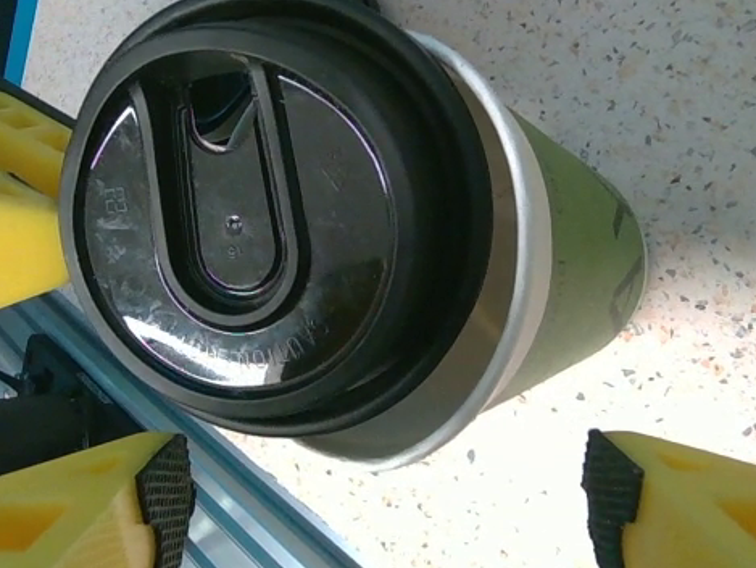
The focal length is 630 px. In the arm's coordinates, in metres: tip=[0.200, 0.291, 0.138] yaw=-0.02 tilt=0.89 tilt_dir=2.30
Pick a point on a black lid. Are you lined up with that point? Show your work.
Black lid: pixel (244, 223)
Where the gripper would land if lowered vertically: (457, 444)
Error right in the picture ≈ -0.032 m
Error up in the picture ≈ 0.038 m
Picture right, in the arm's axes = (cos(yaw), sin(yaw)) = (cos(-0.02), sin(-0.02)) = (1.000, -0.020)
Picture up, in the arm's axes = (-sin(yaw), cos(yaw)) = (0.020, 1.000)
Move = error right × picture right + error up × picture up = -0.032 × (1.000, -0.020) + 0.038 × (0.020, 1.000) = (-0.031, 0.039) m
Goal = tip + move = (0.200, 0.291) + (-0.031, 0.039) = (0.169, 0.330) m
Length of the move = √((-0.031)² + 0.039²) = 0.050 m
Lined up (within 0.02 m)? 0.050 ≥ 0.02, so no
